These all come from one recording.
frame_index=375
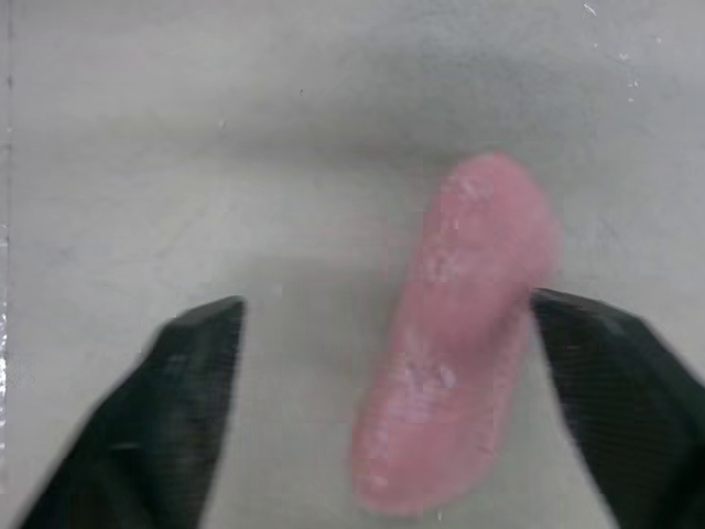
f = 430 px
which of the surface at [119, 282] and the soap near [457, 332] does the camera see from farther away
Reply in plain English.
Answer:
That's the surface at [119, 282].
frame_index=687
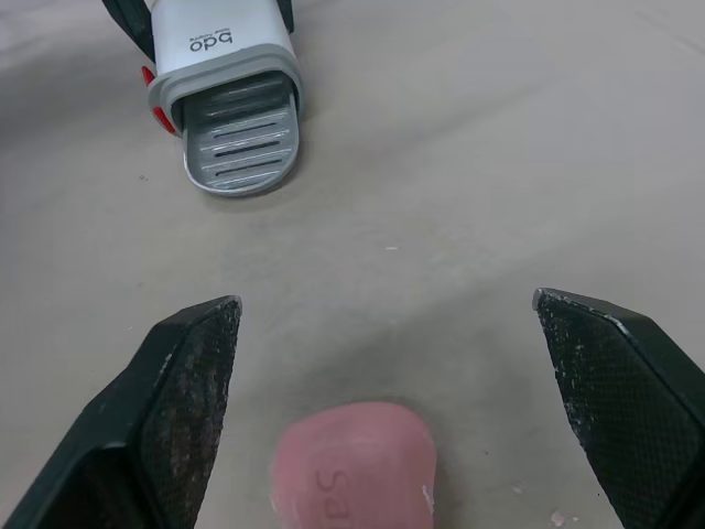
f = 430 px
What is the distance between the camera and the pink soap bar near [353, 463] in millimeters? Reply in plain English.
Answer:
Roughly 106 millimetres from the viewpoint.
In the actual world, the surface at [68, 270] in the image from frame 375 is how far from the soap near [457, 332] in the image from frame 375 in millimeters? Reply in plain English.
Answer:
approx 103 millimetres
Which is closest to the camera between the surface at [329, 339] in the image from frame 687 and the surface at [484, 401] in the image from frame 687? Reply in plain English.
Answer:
The closer one is the surface at [484, 401] in the image from frame 687.
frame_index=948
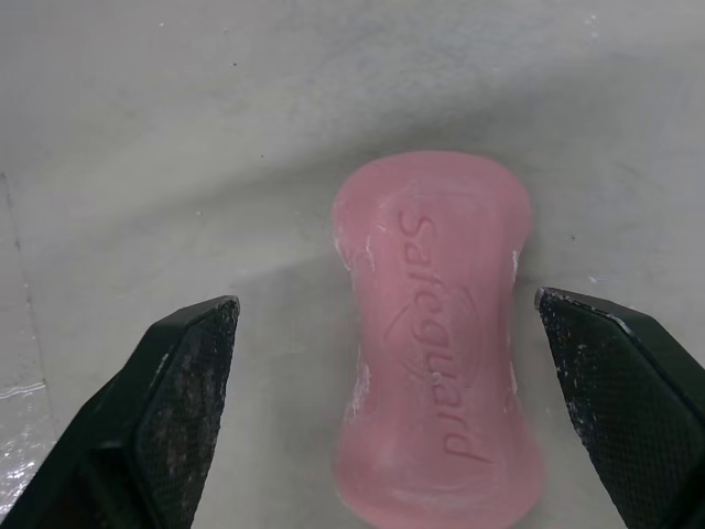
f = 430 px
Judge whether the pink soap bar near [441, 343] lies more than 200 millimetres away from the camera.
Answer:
nope
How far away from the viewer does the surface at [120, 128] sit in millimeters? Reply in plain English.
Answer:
Looks like 128 millimetres.
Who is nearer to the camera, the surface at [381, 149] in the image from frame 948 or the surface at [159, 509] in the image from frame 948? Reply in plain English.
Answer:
I'd say the surface at [159, 509] in the image from frame 948.
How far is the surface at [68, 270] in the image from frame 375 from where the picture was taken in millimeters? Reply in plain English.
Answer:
Maybe 116 millimetres.
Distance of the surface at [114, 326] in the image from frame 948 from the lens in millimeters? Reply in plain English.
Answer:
121 millimetres.
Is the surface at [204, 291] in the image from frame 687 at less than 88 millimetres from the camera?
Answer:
nope
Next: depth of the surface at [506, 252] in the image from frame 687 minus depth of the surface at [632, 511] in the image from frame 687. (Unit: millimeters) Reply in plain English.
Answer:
It's 95 millimetres farther away.
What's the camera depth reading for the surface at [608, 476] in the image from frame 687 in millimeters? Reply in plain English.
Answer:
It's about 74 millimetres away.
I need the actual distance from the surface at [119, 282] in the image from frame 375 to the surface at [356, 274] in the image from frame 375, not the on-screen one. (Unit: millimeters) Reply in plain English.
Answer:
Somewhere around 64 millimetres.
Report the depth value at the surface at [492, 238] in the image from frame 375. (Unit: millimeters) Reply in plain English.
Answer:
I'd say 101 millimetres.
